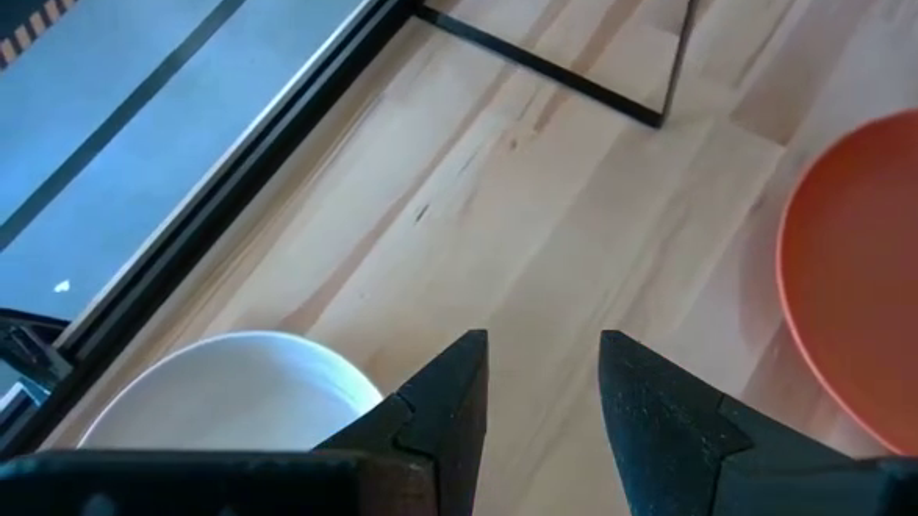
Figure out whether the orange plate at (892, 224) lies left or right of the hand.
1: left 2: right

2

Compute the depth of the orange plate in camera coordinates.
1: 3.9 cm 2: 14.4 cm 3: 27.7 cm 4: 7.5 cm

3

